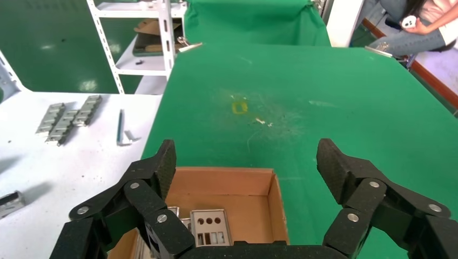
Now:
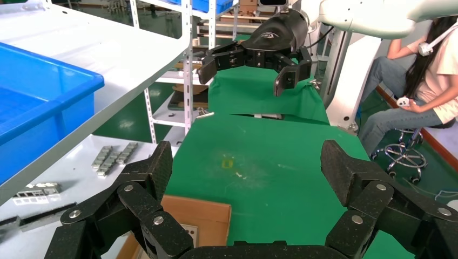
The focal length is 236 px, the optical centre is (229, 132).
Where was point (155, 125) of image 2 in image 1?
[121, 76]
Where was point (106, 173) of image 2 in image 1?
[60, 142]
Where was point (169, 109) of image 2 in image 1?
[136, 56]
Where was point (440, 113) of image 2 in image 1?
[445, 32]
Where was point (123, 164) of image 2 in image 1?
[84, 127]
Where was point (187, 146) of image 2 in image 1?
[173, 92]
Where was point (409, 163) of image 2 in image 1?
hidden
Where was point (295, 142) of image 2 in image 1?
[321, 71]
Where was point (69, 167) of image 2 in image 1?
[1, 140]
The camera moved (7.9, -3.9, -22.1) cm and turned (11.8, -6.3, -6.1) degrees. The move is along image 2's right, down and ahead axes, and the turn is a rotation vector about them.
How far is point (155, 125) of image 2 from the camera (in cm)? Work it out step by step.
Same point in image 1: (121, 76)
Lens distortion: small
With the camera's turn undone = (121, 76) rotated by (-11.8, 6.3, 6.1) degrees = (157, 118)
Parallax in y = 118 − 125 = -7 px, too small to triangulate
Estimated depth ≈ 219.4 cm
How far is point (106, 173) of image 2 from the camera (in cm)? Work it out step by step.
Same point in image 1: (60, 142)
Lens distortion: small
With the camera's turn undone = (60, 142) rotated by (-11.8, 6.3, 6.1) degrees = (91, 173)
Parallax in x = 91 − 106 = -15 px
Pixels from centre = 91 − 229 = -138 px
Depth = (focal length × move right − pixels from centre × move ahead) ÷ parallax = (236 × 7.9 − (-138) × (-22.1)) ÷ (-15) = (1864.4 − 3049.8) ÷ (-15) = -1185.4 ÷ (-15) = 79.0 cm
